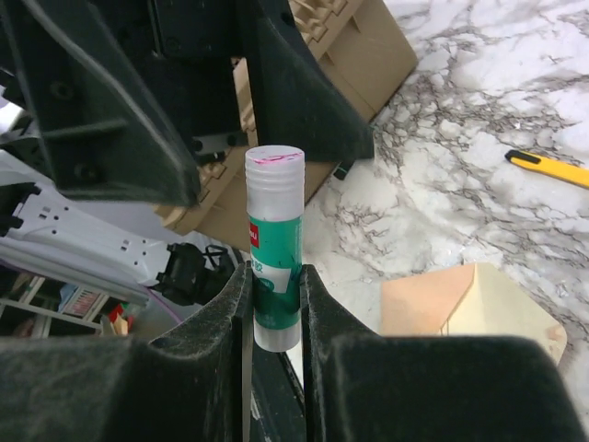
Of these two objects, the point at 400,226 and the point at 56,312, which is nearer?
the point at 400,226

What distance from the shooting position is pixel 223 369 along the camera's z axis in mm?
63

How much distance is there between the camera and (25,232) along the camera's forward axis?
0.44 meters

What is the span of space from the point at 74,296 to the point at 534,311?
2.65 m

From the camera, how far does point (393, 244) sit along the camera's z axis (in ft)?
1.47

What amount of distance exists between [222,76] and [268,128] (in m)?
0.04

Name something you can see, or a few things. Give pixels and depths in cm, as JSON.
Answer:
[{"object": "glue stick", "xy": [273, 250], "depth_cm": 12.2}]

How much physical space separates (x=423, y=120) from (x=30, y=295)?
2.59 metres

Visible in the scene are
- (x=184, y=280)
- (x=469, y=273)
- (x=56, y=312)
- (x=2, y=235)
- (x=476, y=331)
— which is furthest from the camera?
(x=56, y=312)

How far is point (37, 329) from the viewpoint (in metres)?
2.41

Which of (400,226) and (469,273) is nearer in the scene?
(469,273)

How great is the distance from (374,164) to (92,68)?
46.9 centimetres

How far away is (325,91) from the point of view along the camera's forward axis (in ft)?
0.47

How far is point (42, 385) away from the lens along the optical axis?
0.03 m

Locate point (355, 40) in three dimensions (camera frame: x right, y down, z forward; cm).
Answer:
(8.0, -25.0, 49.0)

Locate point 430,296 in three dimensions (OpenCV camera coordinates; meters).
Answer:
(0.142, 0.078, 0.384)

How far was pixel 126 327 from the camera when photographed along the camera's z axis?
0.86 m

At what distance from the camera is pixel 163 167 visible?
9.9cm
